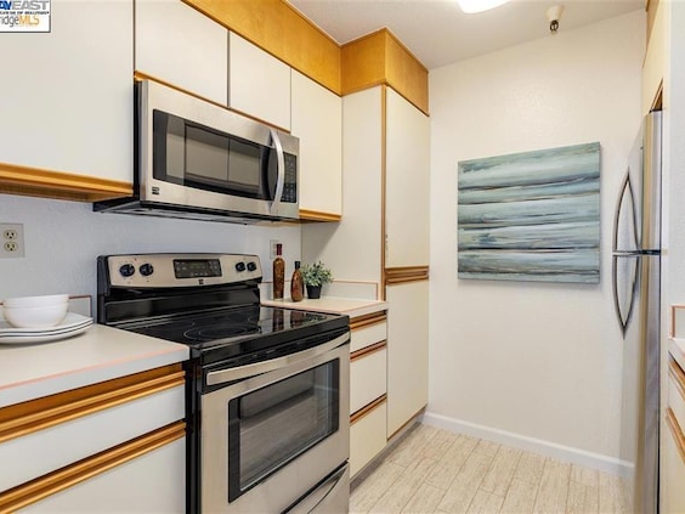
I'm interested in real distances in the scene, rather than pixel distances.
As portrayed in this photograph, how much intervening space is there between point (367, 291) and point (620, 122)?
5.34 feet

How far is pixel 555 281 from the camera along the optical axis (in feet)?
7.15

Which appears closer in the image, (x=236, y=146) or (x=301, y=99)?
(x=236, y=146)

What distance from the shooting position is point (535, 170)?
2214 mm

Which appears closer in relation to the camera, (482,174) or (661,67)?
(661,67)

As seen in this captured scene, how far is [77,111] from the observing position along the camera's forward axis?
117 centimetres

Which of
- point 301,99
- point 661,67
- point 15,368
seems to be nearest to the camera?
point 15,368

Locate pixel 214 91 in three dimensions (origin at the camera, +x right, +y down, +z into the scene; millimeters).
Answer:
(-523, -676, 1566)

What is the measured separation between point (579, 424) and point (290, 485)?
1.69 m

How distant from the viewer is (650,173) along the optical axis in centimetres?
147

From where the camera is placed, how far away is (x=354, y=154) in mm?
2228

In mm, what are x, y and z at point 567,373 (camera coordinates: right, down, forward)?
(1295, 669, 2175)

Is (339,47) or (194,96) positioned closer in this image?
(194,96)

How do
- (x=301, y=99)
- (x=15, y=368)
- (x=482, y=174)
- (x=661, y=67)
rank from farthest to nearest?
(x=482, y=174)
(x=301, y=99)
(x=661, y=67)
(x=15, y=368)

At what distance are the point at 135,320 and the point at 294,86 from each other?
1.32 metres

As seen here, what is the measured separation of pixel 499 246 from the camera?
234 centimetres

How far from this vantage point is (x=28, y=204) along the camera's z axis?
4.38 feet

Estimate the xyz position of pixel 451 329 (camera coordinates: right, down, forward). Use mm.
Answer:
(731, 488, 2551)

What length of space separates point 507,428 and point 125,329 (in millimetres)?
2202

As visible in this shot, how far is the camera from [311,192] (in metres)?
2.06

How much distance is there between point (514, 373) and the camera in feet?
7.66

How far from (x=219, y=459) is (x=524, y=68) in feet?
8.34

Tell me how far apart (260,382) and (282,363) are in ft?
0.35
